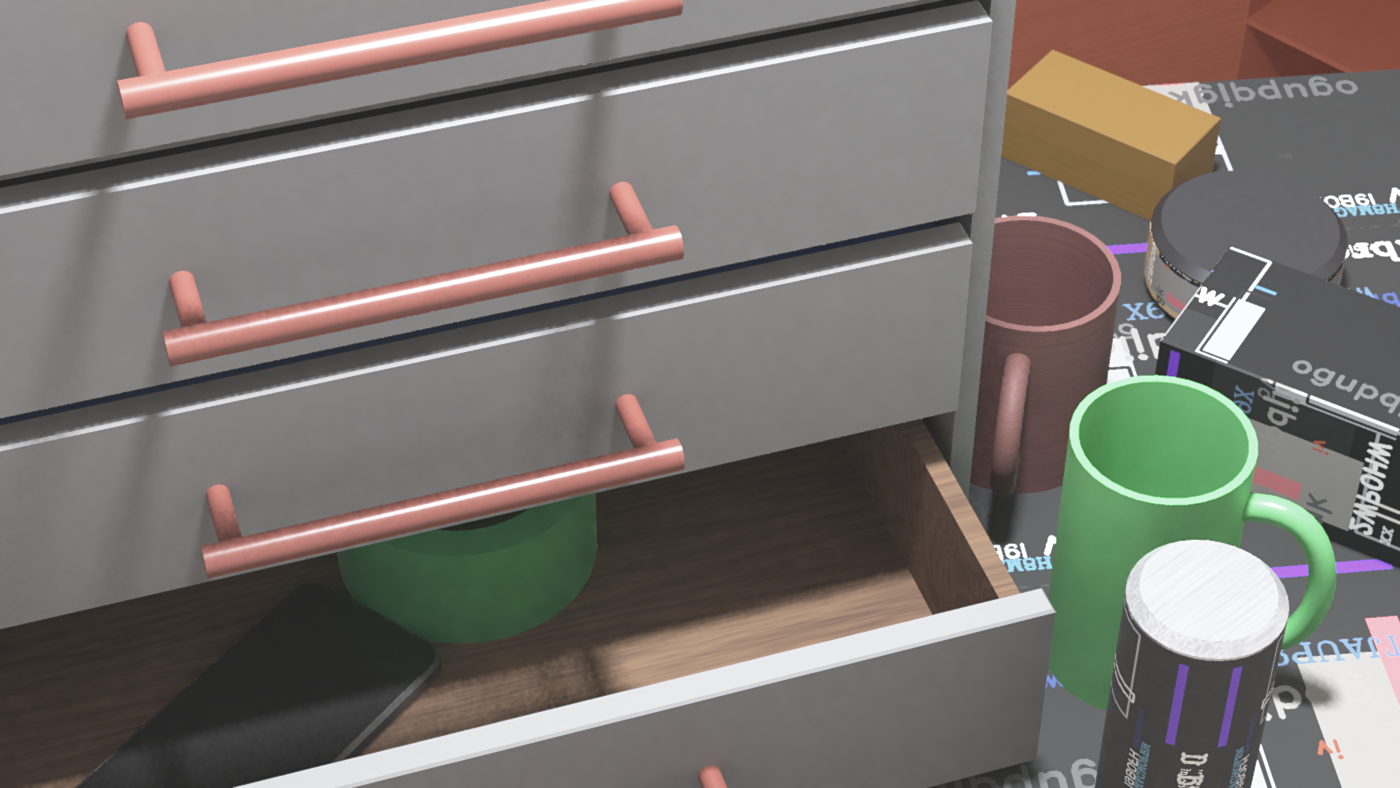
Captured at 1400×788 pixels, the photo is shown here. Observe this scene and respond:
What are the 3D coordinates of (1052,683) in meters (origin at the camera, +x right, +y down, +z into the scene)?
(0.134, 0.110, 1.033)

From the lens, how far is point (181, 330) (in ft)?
2.68

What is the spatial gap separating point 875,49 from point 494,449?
0.19 meters

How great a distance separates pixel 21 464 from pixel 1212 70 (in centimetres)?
154.2

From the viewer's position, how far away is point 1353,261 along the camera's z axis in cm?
121.7

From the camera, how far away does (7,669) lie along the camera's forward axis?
3.355 ft

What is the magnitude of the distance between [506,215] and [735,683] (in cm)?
17.8

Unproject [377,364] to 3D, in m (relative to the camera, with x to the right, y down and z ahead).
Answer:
(-0.106, -0.010, 0.892)

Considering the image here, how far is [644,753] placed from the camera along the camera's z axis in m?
0.92

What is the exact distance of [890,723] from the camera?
950 millimetres

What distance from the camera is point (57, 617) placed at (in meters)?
1.04

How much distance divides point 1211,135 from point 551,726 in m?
0.49

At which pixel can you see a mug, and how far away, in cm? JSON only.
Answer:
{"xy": [1123, 525], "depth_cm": 95.8}

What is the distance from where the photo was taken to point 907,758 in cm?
96.7

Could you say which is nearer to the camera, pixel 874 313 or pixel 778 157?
pixel 778 157

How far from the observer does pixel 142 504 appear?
897mm

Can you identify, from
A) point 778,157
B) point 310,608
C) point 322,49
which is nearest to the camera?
point 322,49

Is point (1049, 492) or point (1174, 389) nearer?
point (1174, 389)
